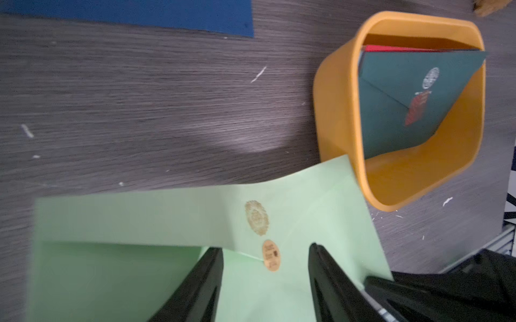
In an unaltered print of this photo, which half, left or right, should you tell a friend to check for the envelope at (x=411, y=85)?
Right.
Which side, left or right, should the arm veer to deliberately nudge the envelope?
Right.
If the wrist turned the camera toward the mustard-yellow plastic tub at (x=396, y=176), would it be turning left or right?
Right.
